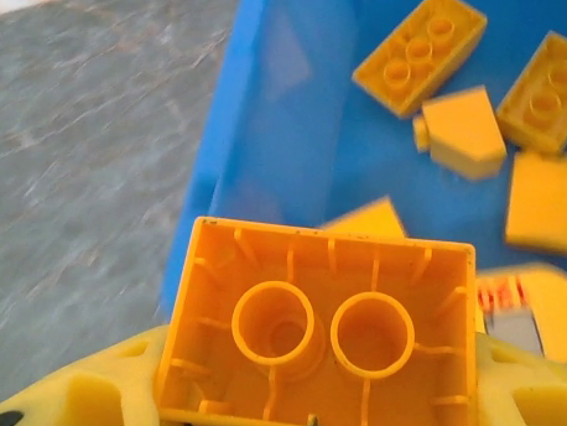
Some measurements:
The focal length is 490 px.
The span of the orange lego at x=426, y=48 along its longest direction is 0.064 metres.
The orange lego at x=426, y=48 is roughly 0.035 metres across.
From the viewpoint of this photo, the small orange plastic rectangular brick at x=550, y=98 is 0.216 metres away.
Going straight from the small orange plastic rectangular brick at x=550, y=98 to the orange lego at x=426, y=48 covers 0.062 metres.
